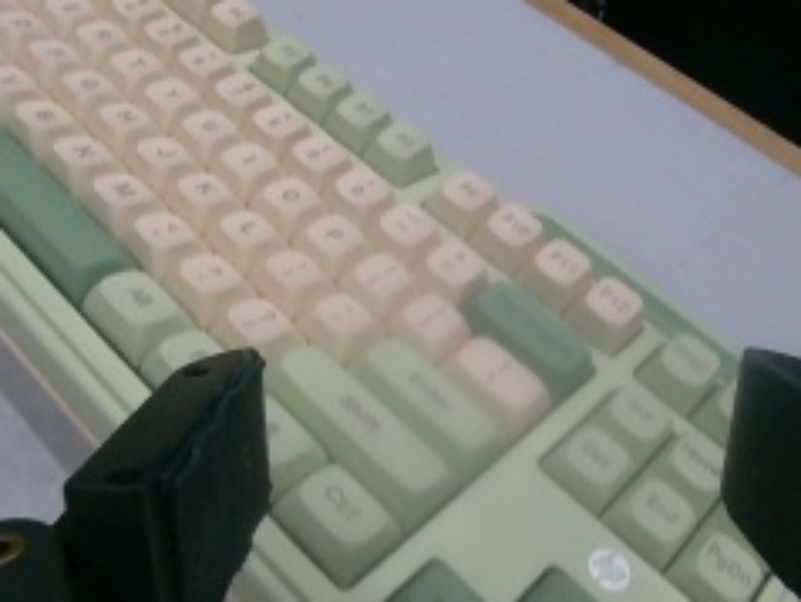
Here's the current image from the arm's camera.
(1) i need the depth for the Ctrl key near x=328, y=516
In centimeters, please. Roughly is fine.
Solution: ~15 cm
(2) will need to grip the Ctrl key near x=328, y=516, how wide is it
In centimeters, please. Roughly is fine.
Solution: ~2 cm
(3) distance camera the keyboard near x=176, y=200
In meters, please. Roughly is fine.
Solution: ~0.20 m
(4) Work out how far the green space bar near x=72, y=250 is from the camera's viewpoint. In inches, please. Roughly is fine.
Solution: ~7 in
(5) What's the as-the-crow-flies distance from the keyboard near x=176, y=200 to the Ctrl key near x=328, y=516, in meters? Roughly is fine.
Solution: ~0.10 m
